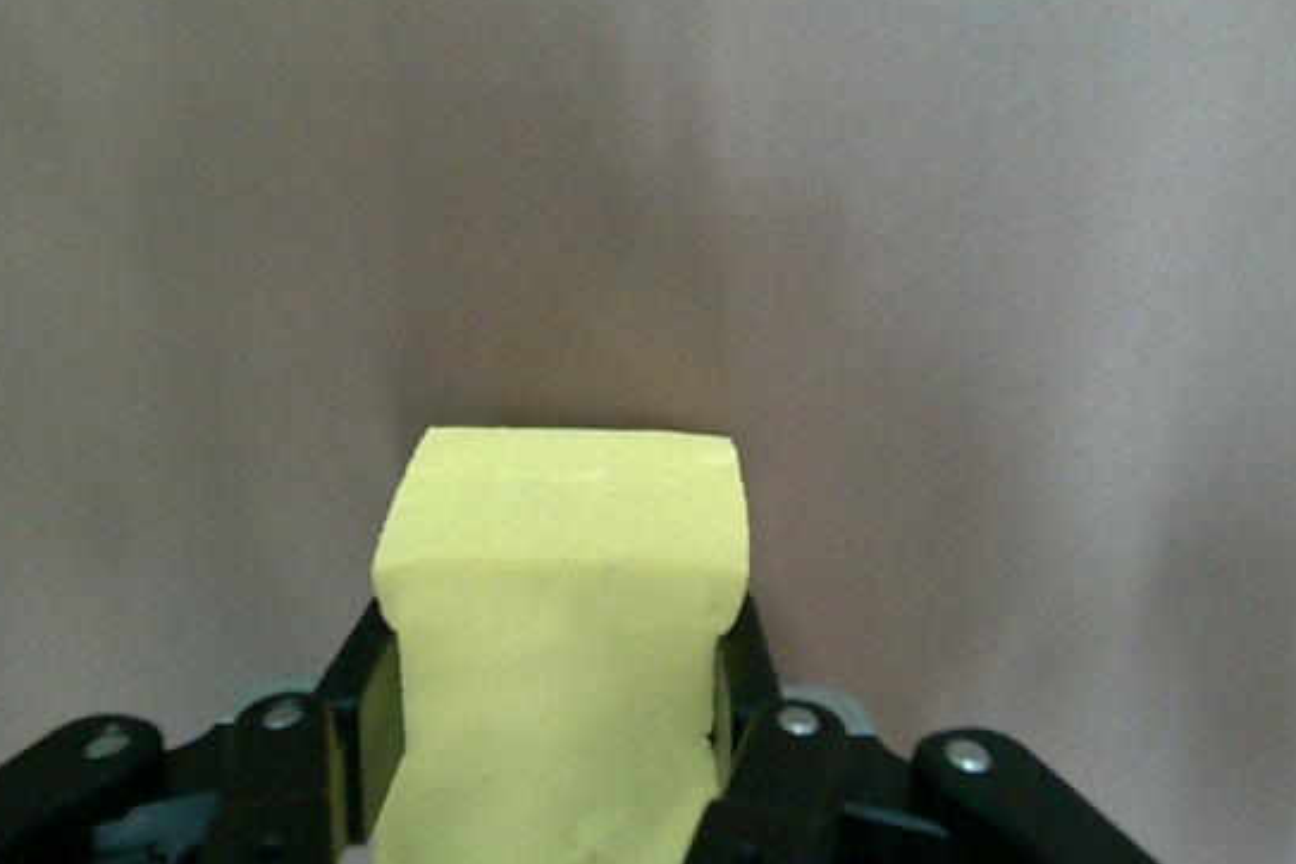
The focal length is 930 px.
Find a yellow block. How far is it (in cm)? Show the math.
Location: (559, 571)
Edge pixels: (402, 655), (712, 655)
Size in the image = 712 − 402 = 310 px
True size ≈ 4.7 cm
Distance from the camera = focal length × true size ÷ size in the image = 930 × 4.7 ÷ 310 = 14.1 cm
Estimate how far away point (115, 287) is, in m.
0.202
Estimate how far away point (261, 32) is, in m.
0.185
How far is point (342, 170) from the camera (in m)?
0.190
